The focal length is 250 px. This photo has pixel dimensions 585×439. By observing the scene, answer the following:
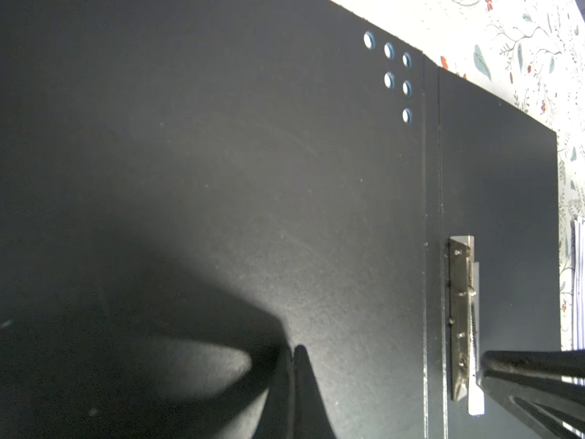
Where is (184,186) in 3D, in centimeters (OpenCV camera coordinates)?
(-3.6, -1.0, 8.1)

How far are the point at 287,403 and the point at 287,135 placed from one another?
0.283ft

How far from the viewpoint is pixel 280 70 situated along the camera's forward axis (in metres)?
0.100

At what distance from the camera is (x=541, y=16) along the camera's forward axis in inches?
10.56

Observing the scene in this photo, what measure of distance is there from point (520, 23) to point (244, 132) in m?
0.315

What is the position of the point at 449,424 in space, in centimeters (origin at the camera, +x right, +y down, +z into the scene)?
(9.9, 12.2, 15.6)

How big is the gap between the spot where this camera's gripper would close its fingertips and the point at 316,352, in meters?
0.017

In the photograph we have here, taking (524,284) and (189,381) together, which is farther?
(524,284)

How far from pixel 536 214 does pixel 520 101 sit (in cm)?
10.2

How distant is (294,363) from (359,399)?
59 millimetres

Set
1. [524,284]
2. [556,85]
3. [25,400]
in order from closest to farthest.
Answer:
[25,400]
[524,284]
[556,85]

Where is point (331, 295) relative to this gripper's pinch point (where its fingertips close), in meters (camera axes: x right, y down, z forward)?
(0.018, -0.019, 0.017)

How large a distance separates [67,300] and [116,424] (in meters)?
0.037

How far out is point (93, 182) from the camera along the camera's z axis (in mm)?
69

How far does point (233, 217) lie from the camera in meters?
0.089

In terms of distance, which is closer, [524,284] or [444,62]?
[444,62]

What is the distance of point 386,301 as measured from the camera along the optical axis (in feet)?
0.423

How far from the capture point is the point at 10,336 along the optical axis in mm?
60

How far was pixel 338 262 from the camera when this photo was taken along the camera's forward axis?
11.3 cm

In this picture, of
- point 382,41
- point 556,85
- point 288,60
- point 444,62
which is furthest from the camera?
point 556,85

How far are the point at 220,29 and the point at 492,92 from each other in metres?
0.224

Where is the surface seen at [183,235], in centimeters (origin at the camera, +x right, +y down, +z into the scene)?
(-3.6, 0.5, 8.0)

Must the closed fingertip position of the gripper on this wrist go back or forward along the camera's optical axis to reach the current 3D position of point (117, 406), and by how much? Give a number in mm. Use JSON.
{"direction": "back", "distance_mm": 23}

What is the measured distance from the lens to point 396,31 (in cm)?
14.1

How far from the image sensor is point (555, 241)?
0.884 feet

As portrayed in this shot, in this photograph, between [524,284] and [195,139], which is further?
[524,284]

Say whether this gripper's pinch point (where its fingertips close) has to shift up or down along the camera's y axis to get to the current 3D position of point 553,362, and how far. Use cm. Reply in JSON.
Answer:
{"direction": "down", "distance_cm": 2.3}
